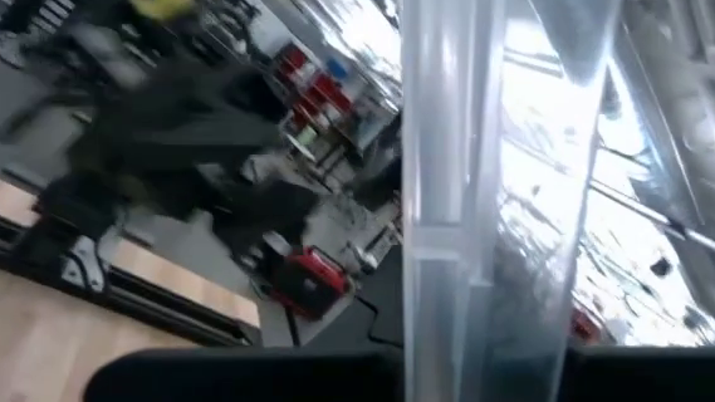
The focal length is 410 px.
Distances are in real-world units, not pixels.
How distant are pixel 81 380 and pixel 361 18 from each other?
4622mm

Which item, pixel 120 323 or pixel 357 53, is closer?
pixel 120 323

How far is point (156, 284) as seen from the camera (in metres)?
0.698

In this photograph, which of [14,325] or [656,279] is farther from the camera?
[656,279]

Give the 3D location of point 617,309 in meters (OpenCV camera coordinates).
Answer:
(2.518, 1.051, 3.850)

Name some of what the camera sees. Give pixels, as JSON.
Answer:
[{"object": "clear plastic lid", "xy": [475, 162]}]

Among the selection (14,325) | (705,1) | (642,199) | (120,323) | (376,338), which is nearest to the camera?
(376,338)

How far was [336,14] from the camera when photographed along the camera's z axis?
4.482m

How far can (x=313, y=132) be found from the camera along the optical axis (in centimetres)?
481.9

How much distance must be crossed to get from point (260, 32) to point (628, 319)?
185.77 inches

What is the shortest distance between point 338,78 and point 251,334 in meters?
4.232

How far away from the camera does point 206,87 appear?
8.45 inches

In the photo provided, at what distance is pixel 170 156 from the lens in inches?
8.73

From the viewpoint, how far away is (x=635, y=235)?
367.6cm

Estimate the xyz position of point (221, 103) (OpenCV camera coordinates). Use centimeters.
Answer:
(-6.9, -5.0, 21.0)

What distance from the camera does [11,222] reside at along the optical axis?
57.0cm

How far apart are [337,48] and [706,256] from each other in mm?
4169

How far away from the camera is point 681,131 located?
300.1cm
